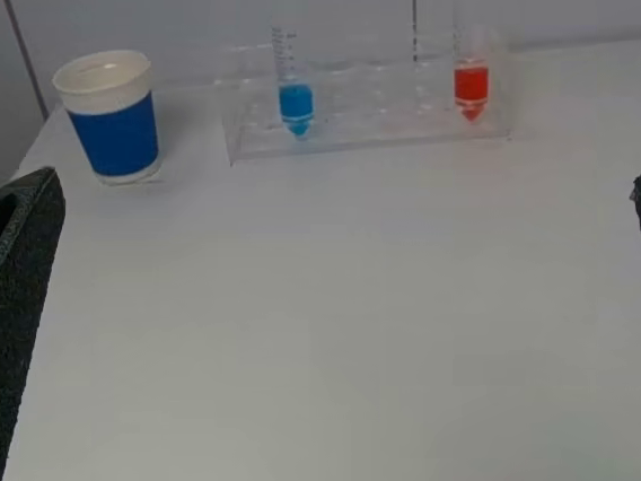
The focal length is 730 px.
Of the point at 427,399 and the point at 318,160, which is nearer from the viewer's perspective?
the point at 427,399

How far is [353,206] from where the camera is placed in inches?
22.00

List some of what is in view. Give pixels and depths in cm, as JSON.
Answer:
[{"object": "red tube", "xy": [471, 87], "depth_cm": 59.8}, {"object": "blue tube", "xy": [295, 104], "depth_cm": 61.8}]

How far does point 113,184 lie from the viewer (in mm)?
614

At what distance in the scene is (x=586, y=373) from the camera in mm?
412

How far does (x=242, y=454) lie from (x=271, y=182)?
0.862 ft

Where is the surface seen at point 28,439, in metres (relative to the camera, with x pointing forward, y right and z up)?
(0.408, -0.164, -0.112)

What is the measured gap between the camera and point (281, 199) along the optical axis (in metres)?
0.574

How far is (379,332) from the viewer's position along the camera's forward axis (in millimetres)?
451

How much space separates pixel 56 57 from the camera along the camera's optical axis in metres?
0.753

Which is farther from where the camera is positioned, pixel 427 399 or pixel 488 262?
pixel 488 262

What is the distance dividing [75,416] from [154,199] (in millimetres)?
218

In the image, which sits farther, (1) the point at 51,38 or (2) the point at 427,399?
(1) the point at 51,38

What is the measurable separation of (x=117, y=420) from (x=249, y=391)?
76 millimetres

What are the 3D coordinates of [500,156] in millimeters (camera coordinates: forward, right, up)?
(596, 147, 69)

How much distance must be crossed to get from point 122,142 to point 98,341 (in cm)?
18.9

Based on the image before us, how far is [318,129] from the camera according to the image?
0.635 m

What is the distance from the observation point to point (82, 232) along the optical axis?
563 mm
